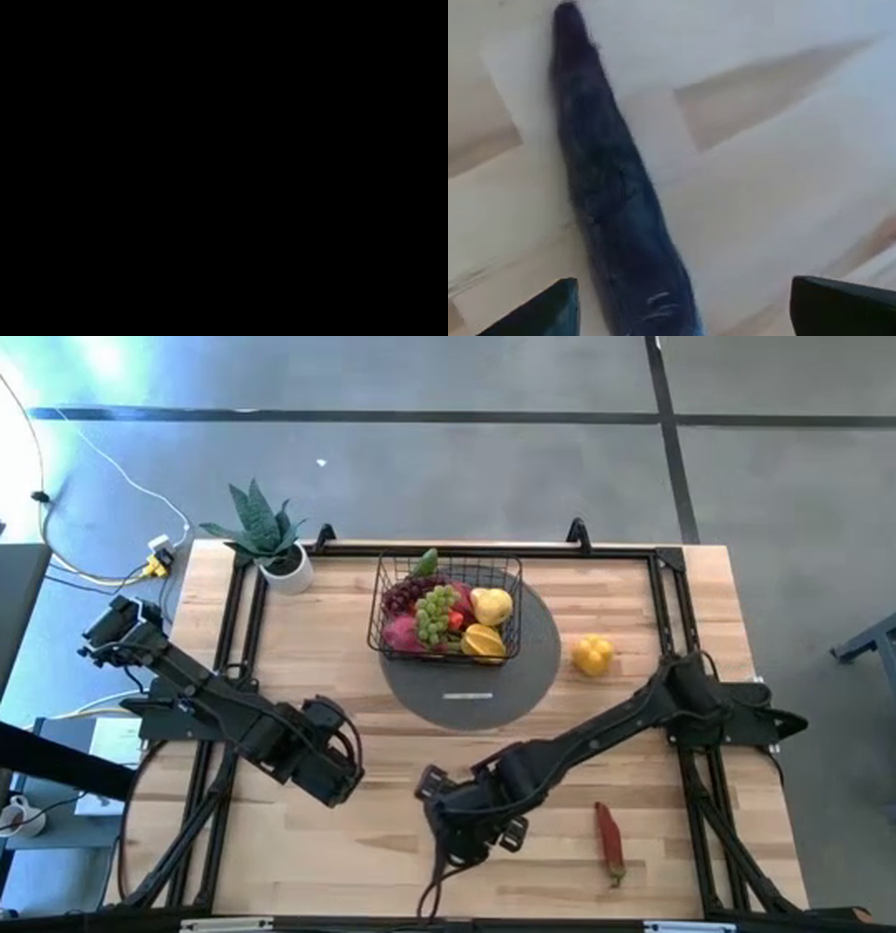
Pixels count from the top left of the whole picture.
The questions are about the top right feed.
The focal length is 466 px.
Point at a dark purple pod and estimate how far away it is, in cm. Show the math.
Location: (615, 202)
Edge pixels: (574, 210), (653, 184)
Span in the image = √((653 - 574)² + (210 - 184)²) = 83 px
Physical span ≈ 3.3 cm
Distance from the camera = focal length × physical span / span in the image = 466 × 3.3 / 83 = 18.5 cm
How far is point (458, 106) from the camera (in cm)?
19.0
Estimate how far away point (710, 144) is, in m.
0.22
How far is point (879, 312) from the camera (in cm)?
7.6
